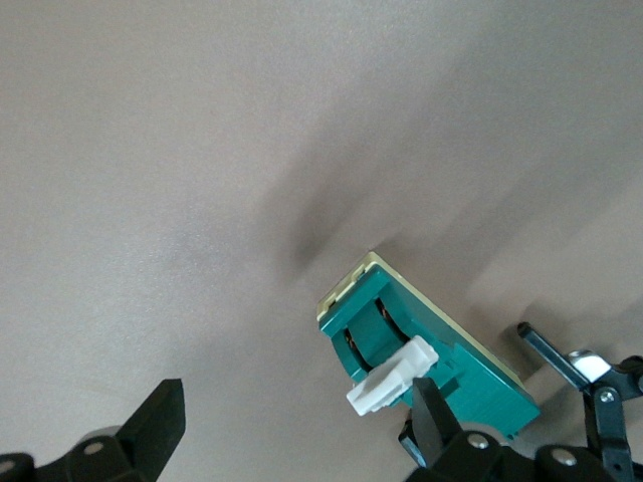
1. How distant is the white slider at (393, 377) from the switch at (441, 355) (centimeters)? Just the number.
2.8
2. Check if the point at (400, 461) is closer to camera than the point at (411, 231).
no
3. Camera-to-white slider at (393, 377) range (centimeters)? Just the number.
15.8
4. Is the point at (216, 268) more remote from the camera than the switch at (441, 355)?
yes
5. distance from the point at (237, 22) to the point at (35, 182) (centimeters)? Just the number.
13.2
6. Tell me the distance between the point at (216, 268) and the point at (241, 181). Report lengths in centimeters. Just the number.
5.1
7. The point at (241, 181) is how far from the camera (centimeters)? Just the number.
19.7
